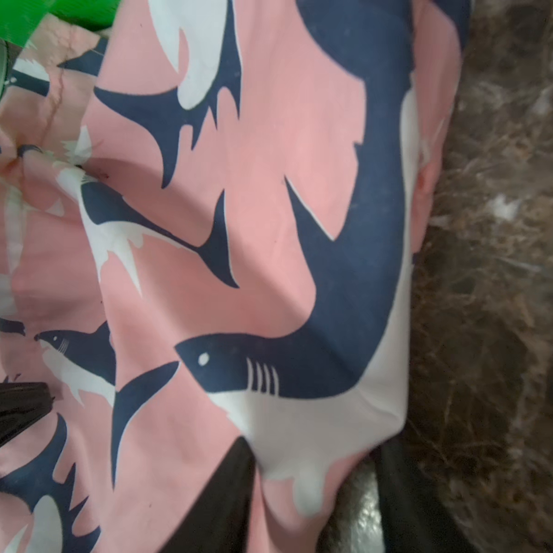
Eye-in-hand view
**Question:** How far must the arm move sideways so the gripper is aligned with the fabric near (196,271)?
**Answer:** 47 mm left.

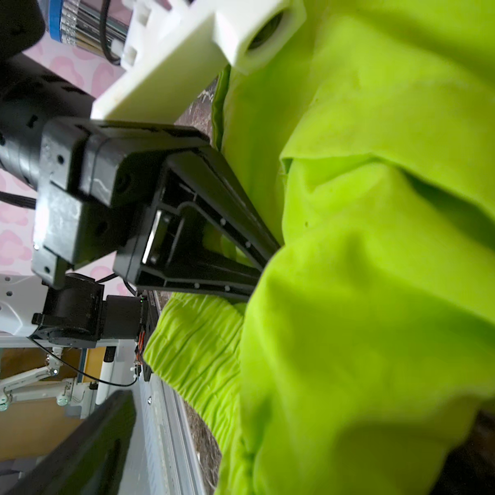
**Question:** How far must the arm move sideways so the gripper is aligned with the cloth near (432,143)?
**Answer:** 37 mm right.

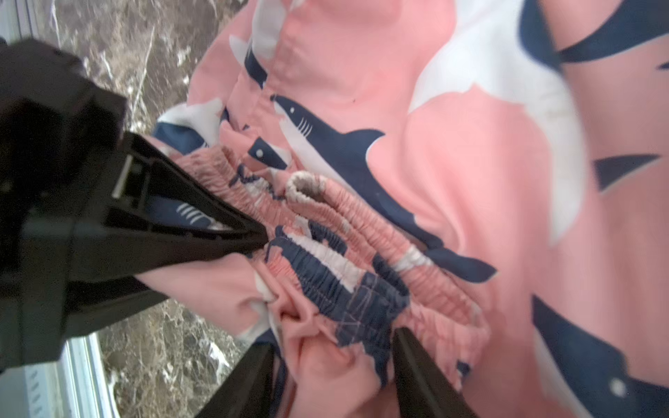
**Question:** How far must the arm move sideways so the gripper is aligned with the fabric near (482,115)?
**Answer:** 66 mm right.

